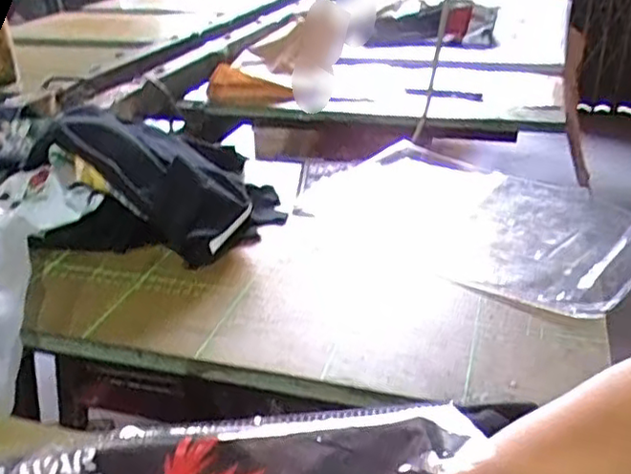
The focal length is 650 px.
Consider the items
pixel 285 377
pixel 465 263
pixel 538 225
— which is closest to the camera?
pixel 285 377

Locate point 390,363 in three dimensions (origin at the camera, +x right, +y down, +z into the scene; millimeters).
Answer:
(57, 96, 493)

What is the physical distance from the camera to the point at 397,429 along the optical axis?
1.113 feet

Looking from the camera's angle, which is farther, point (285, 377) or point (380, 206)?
point (380, 206)

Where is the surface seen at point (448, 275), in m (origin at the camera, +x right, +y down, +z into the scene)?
(0.123, 0.036, 0.602)

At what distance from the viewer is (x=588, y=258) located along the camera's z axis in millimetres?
626

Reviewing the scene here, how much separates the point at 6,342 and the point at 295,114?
86.4 centimetres

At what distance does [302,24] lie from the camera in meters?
1.687

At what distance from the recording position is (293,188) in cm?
82.6

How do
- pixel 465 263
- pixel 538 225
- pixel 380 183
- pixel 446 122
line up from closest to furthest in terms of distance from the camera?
pixel 465 263
pixel 538 225
pixel 380 183
pixel 446 122

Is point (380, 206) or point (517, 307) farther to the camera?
point (380, 206)

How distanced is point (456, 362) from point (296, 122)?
90.5 cm

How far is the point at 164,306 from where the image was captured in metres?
0.594

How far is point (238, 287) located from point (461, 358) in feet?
0.719

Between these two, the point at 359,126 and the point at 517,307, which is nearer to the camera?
the point at 517,307

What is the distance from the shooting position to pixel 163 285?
626 mm

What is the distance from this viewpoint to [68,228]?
717 millimetres

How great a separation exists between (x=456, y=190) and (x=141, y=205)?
0.373m

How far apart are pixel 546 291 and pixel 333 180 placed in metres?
0.354

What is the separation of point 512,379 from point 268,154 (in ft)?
3.262

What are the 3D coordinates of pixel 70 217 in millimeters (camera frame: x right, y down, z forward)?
(-262, -21, 700)

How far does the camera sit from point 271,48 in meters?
1.782

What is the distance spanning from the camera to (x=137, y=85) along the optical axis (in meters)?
1.228
